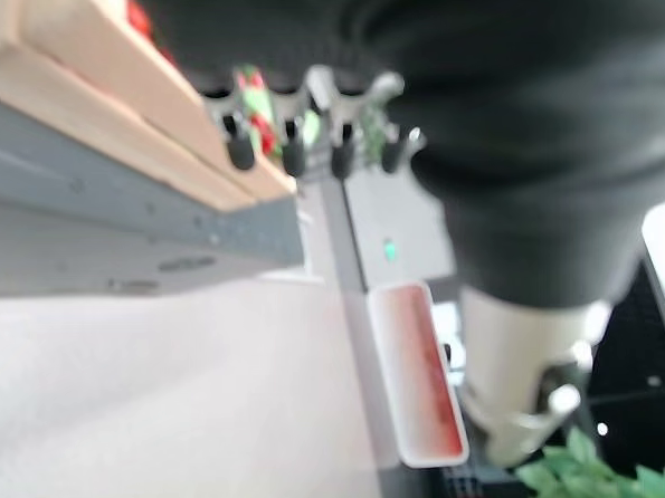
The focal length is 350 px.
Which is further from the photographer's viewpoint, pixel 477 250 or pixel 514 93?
pixel 477 250

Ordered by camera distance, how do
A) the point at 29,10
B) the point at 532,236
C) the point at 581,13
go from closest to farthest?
the point at 581,13 → the point at 532,236 → the point at 29,10

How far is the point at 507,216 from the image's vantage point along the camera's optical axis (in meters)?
0.069

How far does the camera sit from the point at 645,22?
0.047 m

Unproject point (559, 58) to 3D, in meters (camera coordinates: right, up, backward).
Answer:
(0.032, 0.027, -0.051)

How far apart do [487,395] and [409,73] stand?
10.1 centimetres

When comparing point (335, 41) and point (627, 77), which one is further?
point (335, 41)

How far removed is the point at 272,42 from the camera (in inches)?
3.07

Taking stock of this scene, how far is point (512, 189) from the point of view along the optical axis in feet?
0.215

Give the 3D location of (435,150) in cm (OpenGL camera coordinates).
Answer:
(2.1, 2.0, -7.3)

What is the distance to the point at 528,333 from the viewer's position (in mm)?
90

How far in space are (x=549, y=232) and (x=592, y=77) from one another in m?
0.028

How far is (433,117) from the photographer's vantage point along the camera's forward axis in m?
0.066

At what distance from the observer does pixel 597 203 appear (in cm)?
6.4

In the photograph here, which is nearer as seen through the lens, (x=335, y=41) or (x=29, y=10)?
(x=335, y=41)

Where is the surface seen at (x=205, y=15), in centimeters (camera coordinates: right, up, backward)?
(-2.6, 4.8, -7.5)

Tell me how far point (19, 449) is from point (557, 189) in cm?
48.5

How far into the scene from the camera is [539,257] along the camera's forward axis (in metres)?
0.074

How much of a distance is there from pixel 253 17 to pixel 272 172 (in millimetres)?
289

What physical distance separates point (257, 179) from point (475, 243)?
31.0cm

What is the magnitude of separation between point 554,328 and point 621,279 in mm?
18

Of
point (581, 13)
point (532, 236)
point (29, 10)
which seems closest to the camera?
point (581, 13)

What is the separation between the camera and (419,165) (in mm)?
79
